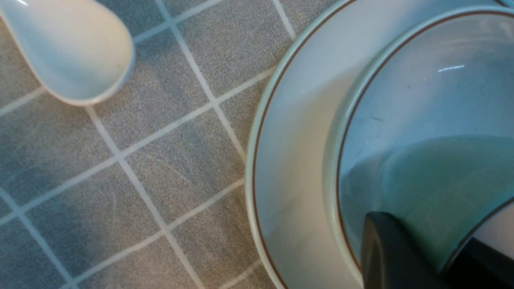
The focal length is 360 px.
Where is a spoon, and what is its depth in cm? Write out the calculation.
Location: (72, 37)
Edges: (21, 52), (134, 52)
Size in the image = 134 - 21 = 113 px
Real size ~ 4.3 cm
Distance from the camera = focal length * real size / size in the image = 360 * 4.3 / 113 = 13.7 cm
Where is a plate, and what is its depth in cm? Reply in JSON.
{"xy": [332, 50], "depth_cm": 16.2}
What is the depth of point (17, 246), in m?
0.151
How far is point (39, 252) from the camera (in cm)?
15.4
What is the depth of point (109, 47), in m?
0.134
